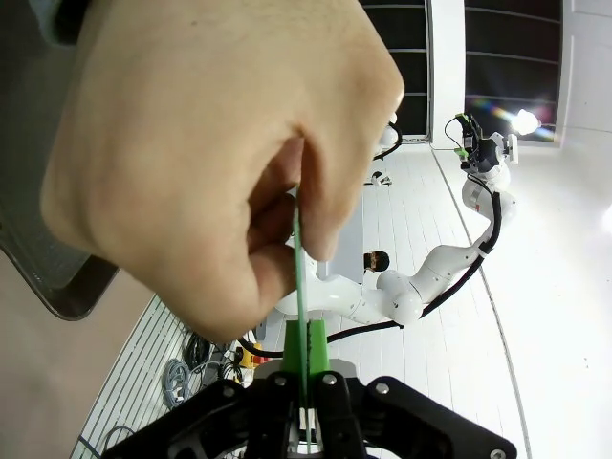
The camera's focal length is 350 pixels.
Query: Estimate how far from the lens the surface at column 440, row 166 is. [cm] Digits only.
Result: 547.7
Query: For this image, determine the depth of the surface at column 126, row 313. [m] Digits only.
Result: 0.543
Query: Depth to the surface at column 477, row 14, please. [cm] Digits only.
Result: 459.8
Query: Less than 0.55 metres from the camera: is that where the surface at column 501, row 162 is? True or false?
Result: False.
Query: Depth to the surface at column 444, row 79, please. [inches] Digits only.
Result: 212.7
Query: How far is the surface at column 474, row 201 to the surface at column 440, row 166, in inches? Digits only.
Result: 197.1
